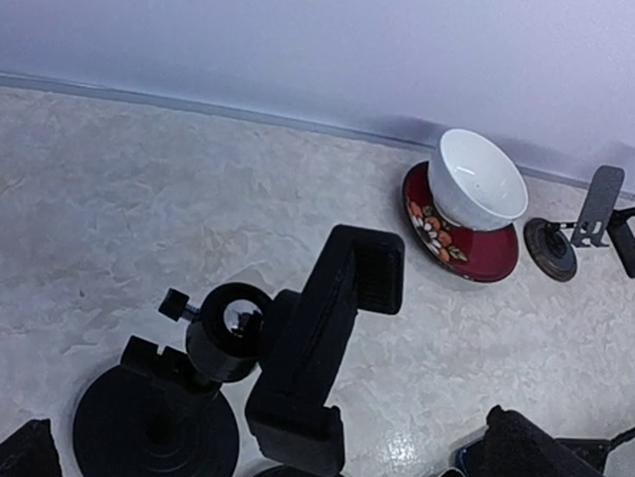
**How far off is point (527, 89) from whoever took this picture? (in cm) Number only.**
58.9

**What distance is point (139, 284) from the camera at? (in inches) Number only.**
14.6

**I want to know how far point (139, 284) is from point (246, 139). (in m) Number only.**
0.200

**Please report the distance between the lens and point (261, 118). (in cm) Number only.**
54.3

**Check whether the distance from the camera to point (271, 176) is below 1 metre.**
Yes.

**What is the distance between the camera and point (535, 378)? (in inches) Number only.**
19.0

